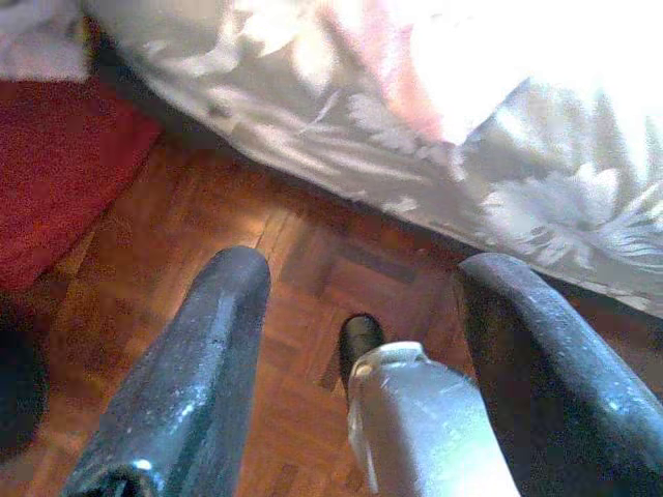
> Depth comparison between the surface at (538, 81) and the surface at (244, 250): which is farther?
the surface at (538, 81)
> Can you tell how far the surface at (54, 37) is from the camera?
approximately 31.4 centimetres
> Please report the distance between the lens and the surface at (314, 68).
approximately 27.8 centimetres
> Find the distance between the surface at (182, 192) and the camera.
approximately 67.7 centimetres
> Distance from the surface at (182, 192) to the surface at (314, 68)?
approximately 46.0 centimetres
> For this image, determine the depth of the surface at (54, 176).
approximately 54.9 centimetres
> From the camera, how far is the surface at (89, 17)?
approximately 32.6 centimetres
